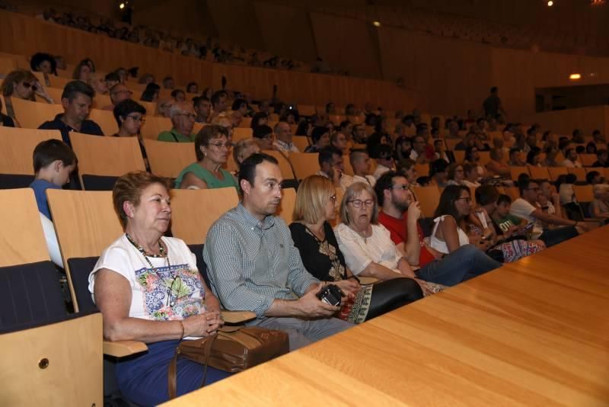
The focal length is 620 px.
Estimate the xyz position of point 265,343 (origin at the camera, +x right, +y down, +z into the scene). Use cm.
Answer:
(-10, 36, 159)

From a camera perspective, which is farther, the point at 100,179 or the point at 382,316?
the point at 100,179

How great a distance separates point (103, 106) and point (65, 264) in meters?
3.05

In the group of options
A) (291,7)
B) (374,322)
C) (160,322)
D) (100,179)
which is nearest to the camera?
(374,322)

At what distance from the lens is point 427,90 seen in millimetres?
11516

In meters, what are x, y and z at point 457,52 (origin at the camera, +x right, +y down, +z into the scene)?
(2.77, -2.72, 11.17)

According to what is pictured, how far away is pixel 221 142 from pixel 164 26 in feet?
33.4

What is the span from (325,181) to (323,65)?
8.48 m

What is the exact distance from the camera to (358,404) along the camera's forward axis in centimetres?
83

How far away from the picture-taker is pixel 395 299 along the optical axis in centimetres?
223

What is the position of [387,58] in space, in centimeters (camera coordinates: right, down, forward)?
(158, -275, 1174)

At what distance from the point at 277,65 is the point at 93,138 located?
7434mm

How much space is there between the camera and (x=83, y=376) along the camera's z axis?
1.46m

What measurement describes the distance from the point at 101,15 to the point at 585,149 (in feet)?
27.3

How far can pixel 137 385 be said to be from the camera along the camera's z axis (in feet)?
5.39

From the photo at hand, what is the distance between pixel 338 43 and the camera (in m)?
12.0

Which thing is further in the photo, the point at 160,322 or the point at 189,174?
the point at 189,174

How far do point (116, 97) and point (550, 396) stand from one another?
391cm

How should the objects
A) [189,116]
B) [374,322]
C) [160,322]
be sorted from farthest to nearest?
[189,116] → [160,322] → [374,322]

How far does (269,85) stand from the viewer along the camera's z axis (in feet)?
31.0

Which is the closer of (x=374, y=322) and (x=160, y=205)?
(x=374, y=322)

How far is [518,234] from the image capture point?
3633 mm

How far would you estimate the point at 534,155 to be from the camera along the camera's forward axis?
22.4 feet
